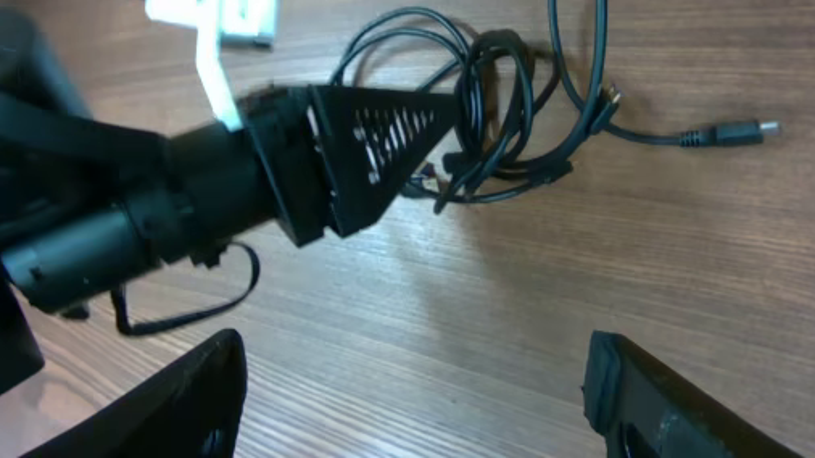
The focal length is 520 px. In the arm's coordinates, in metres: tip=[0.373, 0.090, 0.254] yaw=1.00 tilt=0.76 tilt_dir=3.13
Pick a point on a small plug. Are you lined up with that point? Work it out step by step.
Small plug: pixel (735, 134)
Going straight down, the gripper lands at: (612, 297)
Offset right in the picture ≈ 0.075 m
Offset up in the picture ≈ 0.094 m
Picture right, in the arm's axes = (cos(yaw), sin(yaw)) = (cos(1.00), sin(1.00)) = (0.540, 0.841)
Picture up, in the arm's axes = (-sin(yaw), cos(yaw)) = (-0.841, 0.540)
Move = offset right * picture right + offset up * picture up = 0.075 * (0.540, 0.841) + 0.094 * (-0.841, 0.540) = (-0.039, 0.114) m
New position = tip + move = (0.373, 0.090) + (-0.039, 0.114) = (0.334, 0.204) m
Distance to move = sqrt((-0.039)^2 + 0.114^2) = 0.120 m
Lined up (within 0.02 m)? 0.120 >= 0.02, so no
